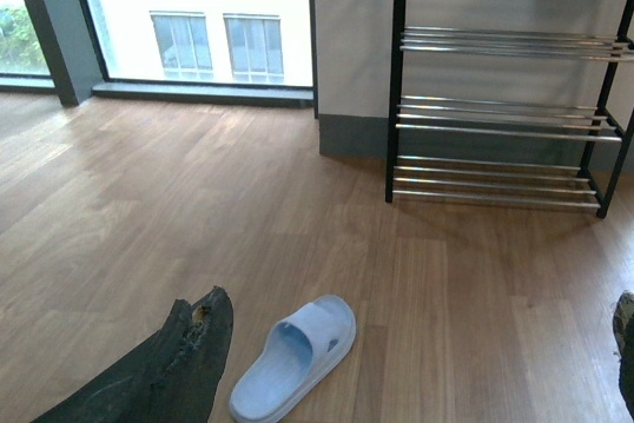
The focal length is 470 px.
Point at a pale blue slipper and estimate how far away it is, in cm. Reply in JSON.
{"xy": [312, 339], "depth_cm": 64.9}
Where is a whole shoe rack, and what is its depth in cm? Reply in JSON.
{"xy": [415, 176], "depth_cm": 119.4}
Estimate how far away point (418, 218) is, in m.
1.03
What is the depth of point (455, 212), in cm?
105.9
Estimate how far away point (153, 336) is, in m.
0.08
